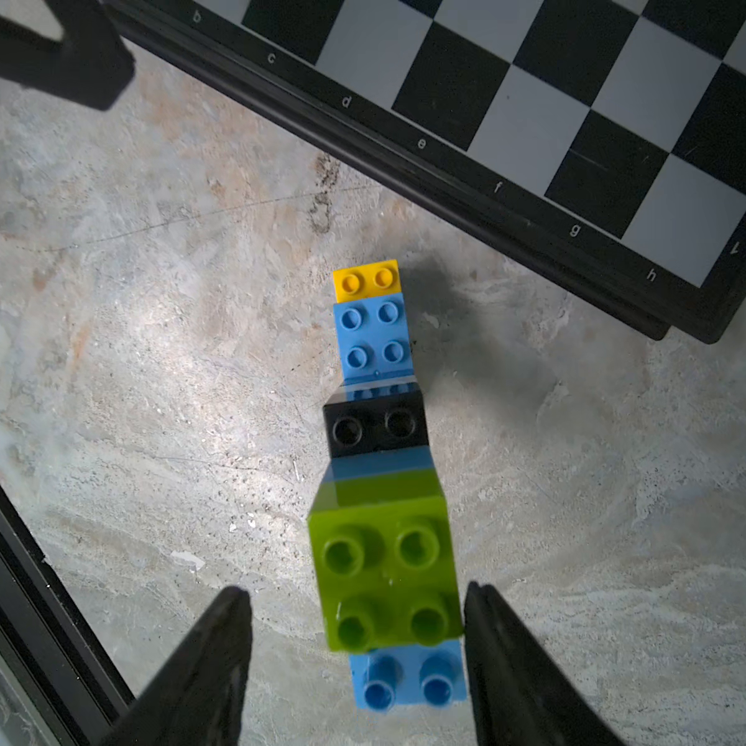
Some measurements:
Only counting the approach direction, the yellow brick at column 368, row 281 is forward of the fingertip plane by 4.4 inches.
The along-axis distance from the fingertips to the blue brick at column 368, row 322 works out to 3.8 inches.
Along the gripper's pointing direction, the lime-green brick at column 377, row 519 lies ahead of the fingertips by 0.3 inches.
Measured left/right from the fingertips, the yellow brick at column 368, row 281 sits 0.3 inches right.
In end-effector coordinates, the vertical delta from the gripper's pointing axis to the blue brick at column 368, row 322 is 1.1 inches up.
Compared with the fingertips, the lime-green brick at column 377, row 519 sits off to the side by 0.2 inches right.
